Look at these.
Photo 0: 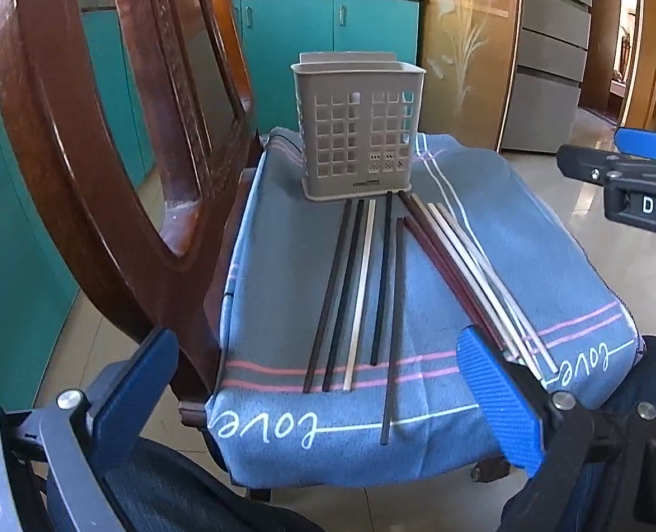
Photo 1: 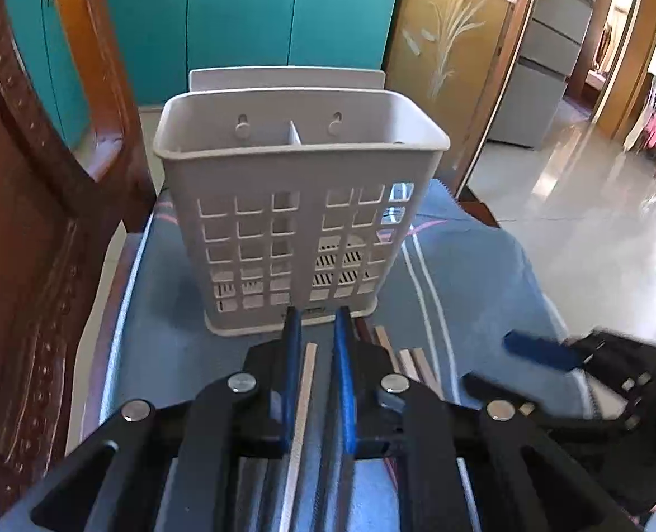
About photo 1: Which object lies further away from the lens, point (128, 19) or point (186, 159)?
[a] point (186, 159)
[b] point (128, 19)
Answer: b
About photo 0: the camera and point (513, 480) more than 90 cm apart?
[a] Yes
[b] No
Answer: b
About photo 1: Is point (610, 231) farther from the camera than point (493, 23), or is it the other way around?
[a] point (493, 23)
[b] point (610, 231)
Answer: b
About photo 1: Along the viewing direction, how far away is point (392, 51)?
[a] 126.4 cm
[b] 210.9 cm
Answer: a
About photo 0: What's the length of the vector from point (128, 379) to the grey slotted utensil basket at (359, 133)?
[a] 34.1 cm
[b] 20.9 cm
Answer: a
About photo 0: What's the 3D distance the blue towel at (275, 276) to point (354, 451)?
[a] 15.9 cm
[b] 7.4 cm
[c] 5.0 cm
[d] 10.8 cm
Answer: a
